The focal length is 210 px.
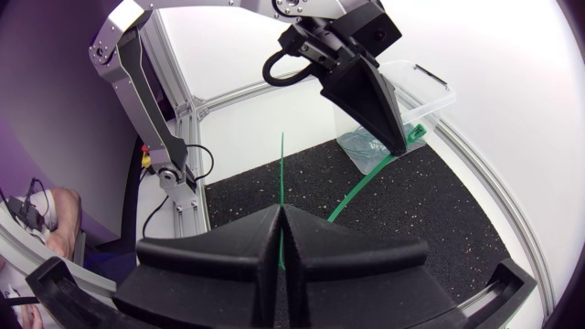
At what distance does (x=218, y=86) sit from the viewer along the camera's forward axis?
721 mm

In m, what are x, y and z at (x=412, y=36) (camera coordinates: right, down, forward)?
(0.410, -0.376, 0.488)

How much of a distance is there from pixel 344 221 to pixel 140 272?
39.4 centimetres

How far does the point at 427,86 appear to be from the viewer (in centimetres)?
42.2

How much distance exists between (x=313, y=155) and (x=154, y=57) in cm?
57.8

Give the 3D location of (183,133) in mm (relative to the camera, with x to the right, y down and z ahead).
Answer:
(-323, -65, 612)

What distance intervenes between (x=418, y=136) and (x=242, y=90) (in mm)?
699

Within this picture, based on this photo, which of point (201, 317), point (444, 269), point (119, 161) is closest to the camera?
point (201, 317)

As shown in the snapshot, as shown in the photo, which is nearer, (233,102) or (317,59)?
(317,59)

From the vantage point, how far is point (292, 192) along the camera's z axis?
1.462ft

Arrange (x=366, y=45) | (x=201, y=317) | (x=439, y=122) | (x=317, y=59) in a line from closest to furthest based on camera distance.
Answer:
1. (x=201, y=317)
2. (x=317, y=59)
3. (x=366, y=45)
4. (x=439, y=122)

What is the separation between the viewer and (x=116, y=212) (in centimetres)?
117.2

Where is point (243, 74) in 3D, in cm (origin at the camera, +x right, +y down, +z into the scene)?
(-15.0, -29.8, 72.6)

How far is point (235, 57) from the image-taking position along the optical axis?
0.67 m

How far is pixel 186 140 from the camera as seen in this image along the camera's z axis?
0.59 meters

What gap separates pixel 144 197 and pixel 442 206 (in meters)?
0.77

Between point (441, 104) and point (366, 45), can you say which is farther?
point (441, 104)

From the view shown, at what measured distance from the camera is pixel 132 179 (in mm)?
1469

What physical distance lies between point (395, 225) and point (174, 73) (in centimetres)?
75.1

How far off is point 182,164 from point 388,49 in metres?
0.75

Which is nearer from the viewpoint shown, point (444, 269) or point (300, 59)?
point (444, 269)

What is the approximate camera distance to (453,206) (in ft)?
1.14

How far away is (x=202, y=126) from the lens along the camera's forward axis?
2.229 ft
